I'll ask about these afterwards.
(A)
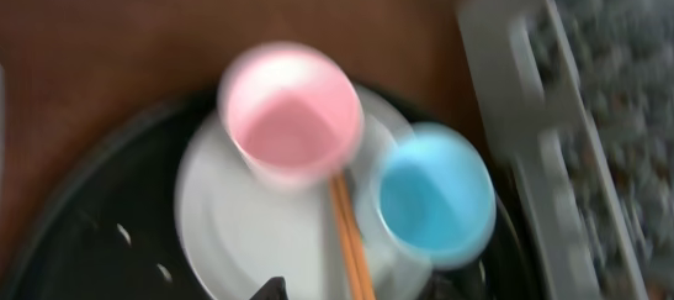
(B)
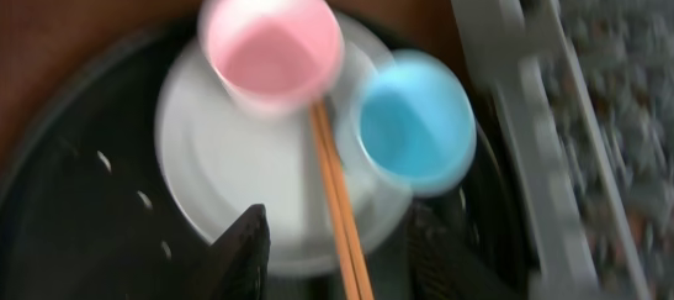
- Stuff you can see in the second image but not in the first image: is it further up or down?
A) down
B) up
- A
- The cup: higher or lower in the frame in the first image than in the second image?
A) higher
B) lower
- B
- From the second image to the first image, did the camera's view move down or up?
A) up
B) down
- A
